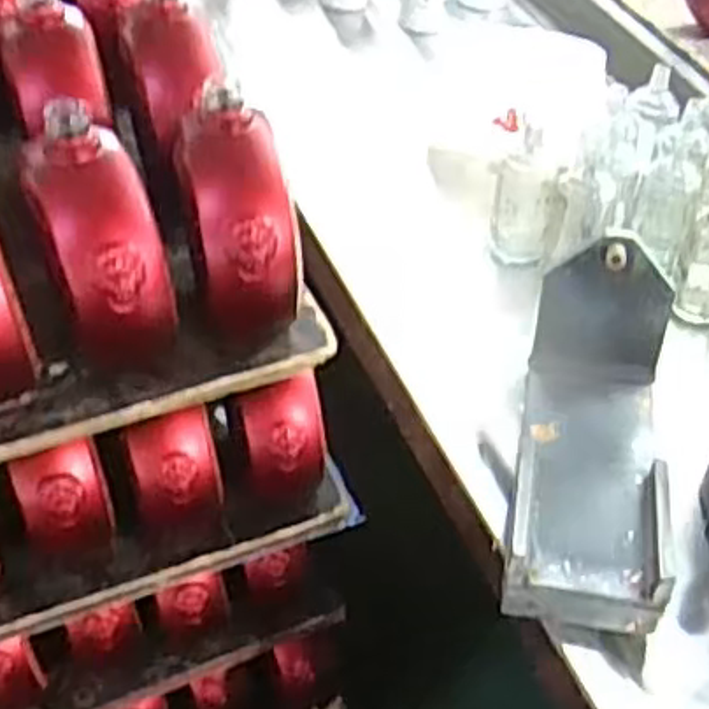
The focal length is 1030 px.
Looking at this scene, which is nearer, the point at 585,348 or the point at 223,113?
the point at 223,113

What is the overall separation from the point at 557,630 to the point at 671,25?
950mm

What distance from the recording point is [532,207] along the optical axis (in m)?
0.906

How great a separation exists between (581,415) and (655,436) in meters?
0.059

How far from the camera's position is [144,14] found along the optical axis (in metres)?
0.714

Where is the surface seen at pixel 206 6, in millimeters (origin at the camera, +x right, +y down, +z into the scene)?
(-188, -445, 1386)

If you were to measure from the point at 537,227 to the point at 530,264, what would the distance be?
0.117ft

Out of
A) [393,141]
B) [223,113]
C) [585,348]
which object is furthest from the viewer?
[393,141]

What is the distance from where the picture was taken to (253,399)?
73.5 centimetres

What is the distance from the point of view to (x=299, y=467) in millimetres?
723

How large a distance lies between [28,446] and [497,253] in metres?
0.484

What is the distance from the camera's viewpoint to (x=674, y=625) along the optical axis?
26.09 inches

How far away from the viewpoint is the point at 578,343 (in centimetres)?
78.9

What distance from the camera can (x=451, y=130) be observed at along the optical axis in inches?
43.36

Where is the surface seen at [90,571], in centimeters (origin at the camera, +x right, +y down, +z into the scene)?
(-19.6, 16.2, 77.0)

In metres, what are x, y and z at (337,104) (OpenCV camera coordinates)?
(-0.017, -0.283, 1.207)

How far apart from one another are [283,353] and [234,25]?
0.803 m

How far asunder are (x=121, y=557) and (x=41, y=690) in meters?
0.150

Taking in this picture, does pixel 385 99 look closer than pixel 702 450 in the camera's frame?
No

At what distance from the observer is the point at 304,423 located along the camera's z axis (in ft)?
2.387

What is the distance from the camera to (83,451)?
27.62 inches

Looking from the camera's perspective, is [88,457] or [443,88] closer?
[88,457]

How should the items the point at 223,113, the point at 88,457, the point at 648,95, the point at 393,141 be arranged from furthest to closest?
the point at 393,141 → the point at 648,95 → the point at 88,457 → the point at 223,113
